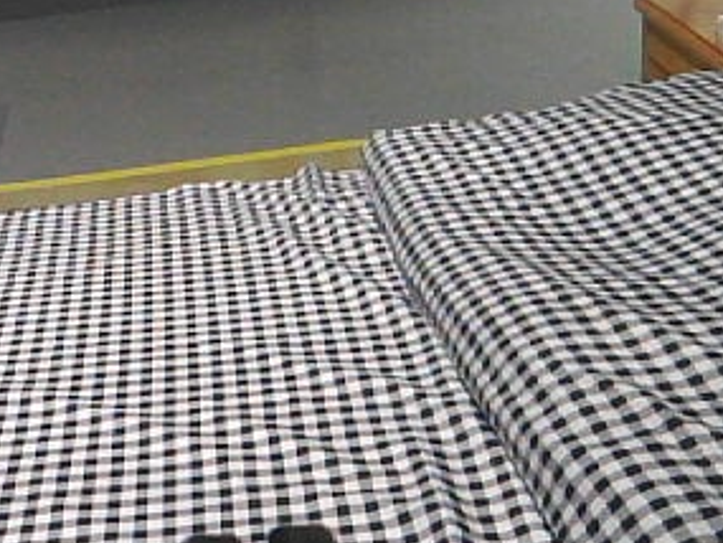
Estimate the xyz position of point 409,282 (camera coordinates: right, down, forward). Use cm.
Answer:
(4.5, 1.1, 117.6)

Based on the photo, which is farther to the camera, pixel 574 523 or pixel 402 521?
pixel 402 521

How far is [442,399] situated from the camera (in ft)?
3.28

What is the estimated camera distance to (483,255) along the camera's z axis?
1.11 m

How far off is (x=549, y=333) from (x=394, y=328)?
20.2 centimetres

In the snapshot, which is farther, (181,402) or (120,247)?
(120,247)

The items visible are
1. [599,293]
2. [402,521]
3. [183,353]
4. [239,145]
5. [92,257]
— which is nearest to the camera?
[402,521]

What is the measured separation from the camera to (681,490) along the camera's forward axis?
29.59 inches

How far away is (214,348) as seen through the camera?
1.11 meters

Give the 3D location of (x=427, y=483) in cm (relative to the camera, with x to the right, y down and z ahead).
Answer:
(4.7, 15.2, 89.8)

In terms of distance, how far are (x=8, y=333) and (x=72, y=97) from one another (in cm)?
251.8

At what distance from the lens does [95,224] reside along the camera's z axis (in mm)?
1409

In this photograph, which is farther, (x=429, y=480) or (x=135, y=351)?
(x=135, y=351)

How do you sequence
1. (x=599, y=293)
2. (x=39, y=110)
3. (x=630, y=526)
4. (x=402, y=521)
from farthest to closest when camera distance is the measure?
(x=39, y=110) > (x=599, y=293) > (x=402, y=521) > (x=630, y=526)

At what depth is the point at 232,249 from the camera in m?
1.30

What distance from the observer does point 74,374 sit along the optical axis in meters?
1.08

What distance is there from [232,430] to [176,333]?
18.3 centimetres

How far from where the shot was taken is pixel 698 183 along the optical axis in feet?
3.83

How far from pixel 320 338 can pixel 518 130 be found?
0.38 m

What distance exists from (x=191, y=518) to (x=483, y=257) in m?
0.37

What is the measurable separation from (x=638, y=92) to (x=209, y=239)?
497mm

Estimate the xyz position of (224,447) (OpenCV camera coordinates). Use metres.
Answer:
(-0.106, 0.137, 0.961)

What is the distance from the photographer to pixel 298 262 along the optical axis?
4.139 ft
